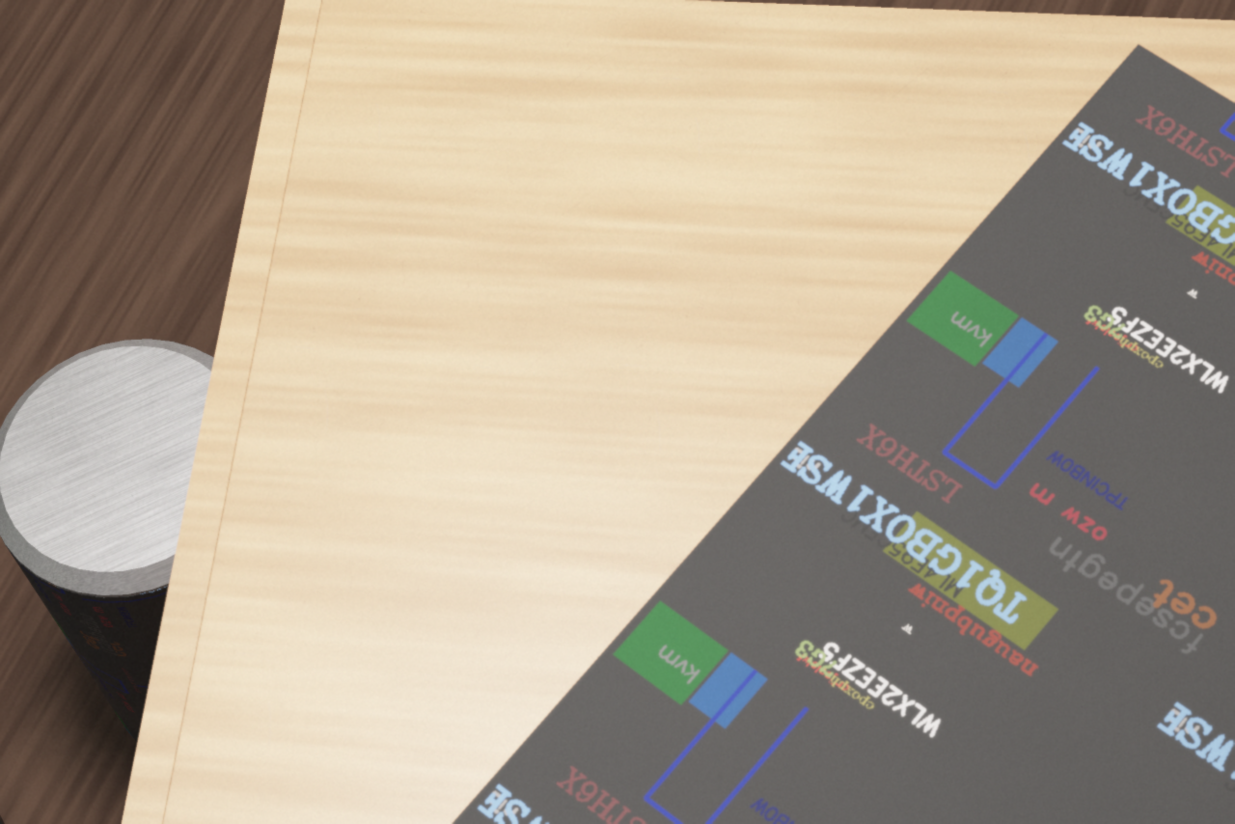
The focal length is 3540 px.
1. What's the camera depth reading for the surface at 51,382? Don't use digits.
Eighty-three centimetres.
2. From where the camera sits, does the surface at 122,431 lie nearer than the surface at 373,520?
No.
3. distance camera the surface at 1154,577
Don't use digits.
Fifty-eight centimetres.
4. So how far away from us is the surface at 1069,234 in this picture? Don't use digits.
Sixty-one centimetres.
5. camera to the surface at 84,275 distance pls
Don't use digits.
Ninety-eight centimetres.
